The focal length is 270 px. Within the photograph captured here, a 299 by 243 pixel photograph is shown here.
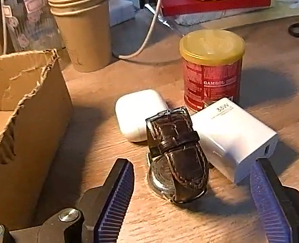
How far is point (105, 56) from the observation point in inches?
12.42

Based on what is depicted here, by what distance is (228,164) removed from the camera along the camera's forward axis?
0.570 feet

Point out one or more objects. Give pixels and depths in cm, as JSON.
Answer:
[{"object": "white earbud case", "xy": [137, 113], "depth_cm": 22.5}, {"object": "white charger", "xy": [235, 137], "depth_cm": 18.1}, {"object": "brown leather watch", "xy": [178, 153], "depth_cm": 14.1}, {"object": "yellow lid", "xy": [212, 46], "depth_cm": 21.2}]

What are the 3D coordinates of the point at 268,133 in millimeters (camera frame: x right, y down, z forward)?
(84, 10, 178)

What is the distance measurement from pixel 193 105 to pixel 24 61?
0.166 m

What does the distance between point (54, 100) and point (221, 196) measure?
0.488 ft

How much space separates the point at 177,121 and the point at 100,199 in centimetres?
7.2

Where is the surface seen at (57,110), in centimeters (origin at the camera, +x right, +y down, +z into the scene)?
(-7.9, -0.7, 21.9)

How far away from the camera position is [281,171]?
0.184m

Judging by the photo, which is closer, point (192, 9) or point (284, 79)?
point (284, 79)

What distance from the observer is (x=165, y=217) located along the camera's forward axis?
6.84 inches

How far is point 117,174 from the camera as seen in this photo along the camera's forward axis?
109 mm

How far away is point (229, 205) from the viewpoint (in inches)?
6.81

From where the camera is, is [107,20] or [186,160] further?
[107,20]

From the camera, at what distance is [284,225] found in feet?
0.238

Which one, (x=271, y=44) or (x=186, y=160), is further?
(x=271, y=44)

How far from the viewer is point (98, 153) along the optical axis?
22.3 cm

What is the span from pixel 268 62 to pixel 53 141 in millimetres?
248
